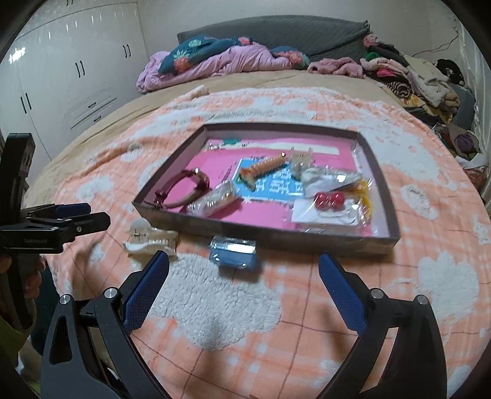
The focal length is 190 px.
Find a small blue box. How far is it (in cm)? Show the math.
Location: (234, 253)
Edge pixels: (232, 268), (235, 238)
Size in the image = √((235 - 232)² + (268 - 238)²) = 30 px
True size ≈ 2.8 cm
Depth = focal length · true size / size in the image = 190 · 2.8 / 30 = 17.7 cm
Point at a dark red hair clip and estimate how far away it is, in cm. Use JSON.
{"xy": [187, 187], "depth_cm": 27.1}
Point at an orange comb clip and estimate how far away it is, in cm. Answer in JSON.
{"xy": [263, 167], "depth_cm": 26.1}
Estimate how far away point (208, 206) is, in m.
0.214
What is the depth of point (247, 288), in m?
0.167
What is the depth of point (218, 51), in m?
1.150
